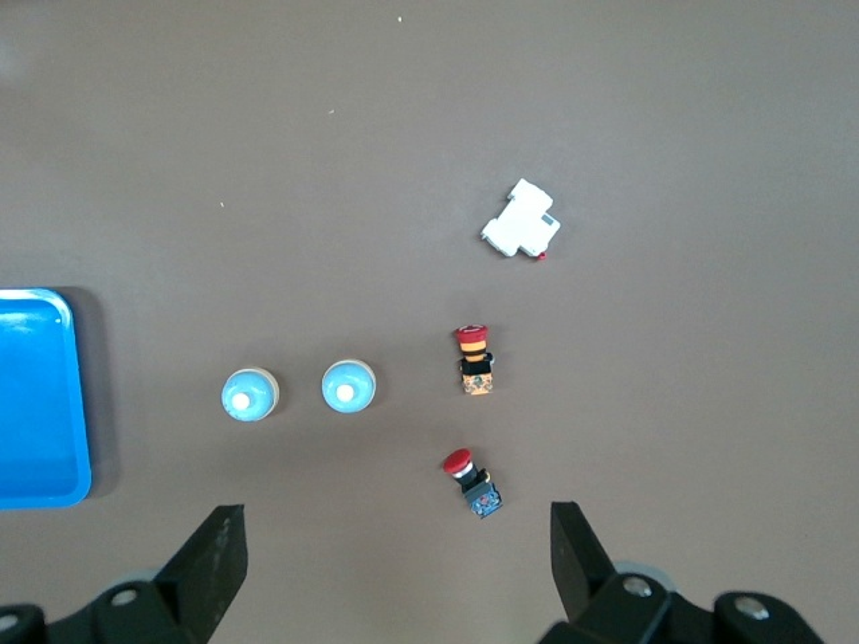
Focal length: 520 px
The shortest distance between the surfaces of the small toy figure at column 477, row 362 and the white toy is 8.3 centimeters.
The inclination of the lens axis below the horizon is 84 deg.
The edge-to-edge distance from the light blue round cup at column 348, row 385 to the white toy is 19.7 centimeters.
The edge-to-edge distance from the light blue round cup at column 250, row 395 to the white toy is 29.1 centimeters.
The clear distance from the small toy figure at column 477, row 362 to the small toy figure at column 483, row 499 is 7.0 centimeters.
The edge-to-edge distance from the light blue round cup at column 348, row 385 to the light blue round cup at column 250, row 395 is 5.6 centimeters.
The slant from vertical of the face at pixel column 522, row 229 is 89 deg.
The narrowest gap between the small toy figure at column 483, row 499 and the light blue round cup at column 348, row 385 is 11.5 centimeters.
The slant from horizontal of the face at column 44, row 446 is 1 deg.
